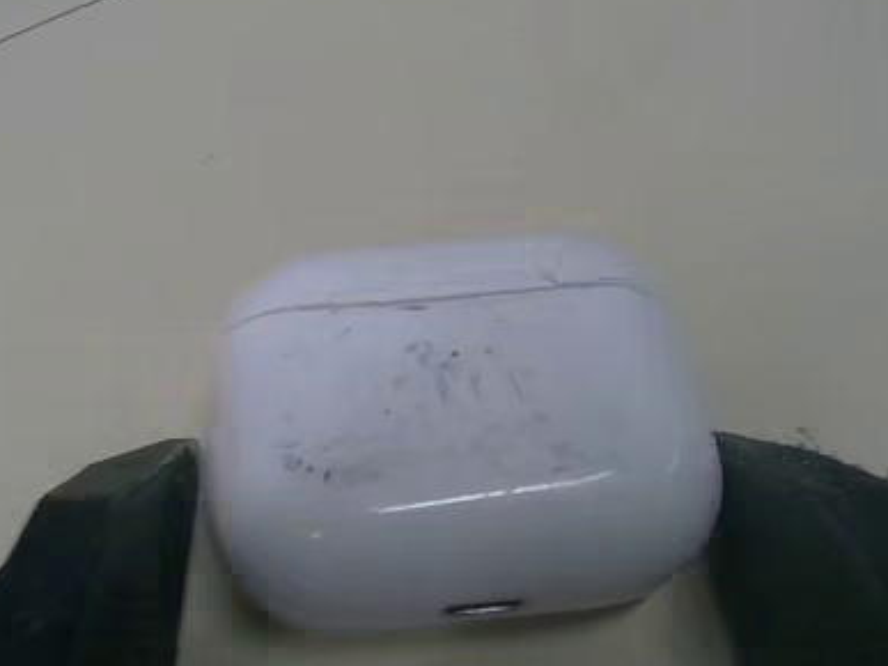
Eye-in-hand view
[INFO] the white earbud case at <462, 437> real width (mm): 50
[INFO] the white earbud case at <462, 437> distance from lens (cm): 8.4
